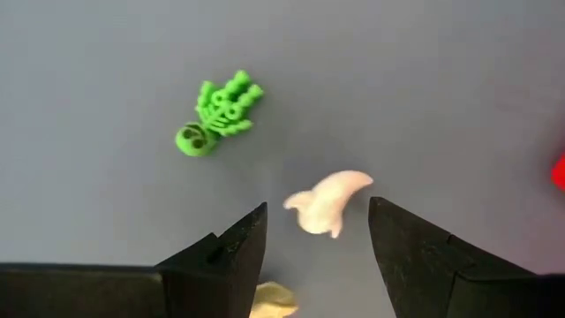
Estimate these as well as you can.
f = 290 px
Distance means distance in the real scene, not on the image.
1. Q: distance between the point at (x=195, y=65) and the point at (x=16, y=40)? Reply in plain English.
The point at (x=195, y=65) and the point at (x=16, y=40) are 6.4 centimetres apart.
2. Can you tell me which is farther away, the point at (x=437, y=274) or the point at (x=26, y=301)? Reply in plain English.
When the point at (x=437, y=274) and the point at (x=26, y=301) are compared by camera distance, the farther is the point at (x=437, y=274).
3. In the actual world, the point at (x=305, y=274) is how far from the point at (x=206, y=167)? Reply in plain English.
The segment joining the point at (x=305, y=274) and the point at (x=206, y=167) has a length of 5.9 centimetres.
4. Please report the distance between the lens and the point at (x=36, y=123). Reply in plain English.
The point at (x=36, y=123) is at a depth of 10.6 centimetres.
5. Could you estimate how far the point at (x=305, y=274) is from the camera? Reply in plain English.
The distance between the camera and the point at (x=305, y=274) comes out to 11.7 centimetres.
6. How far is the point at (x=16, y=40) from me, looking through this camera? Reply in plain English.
The point at (x=16, y=40) has a depth from the camera of 10.2 centimetres.
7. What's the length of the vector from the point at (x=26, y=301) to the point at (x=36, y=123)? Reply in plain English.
Measured point to point, the point at (x=26, y=301) and the point at (x=36, y=123) are 9.8 centimetres apart.
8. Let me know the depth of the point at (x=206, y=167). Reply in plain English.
Along the camera's viewing axis, the point at (x=206, y=167) is 11.0 centimetres out.
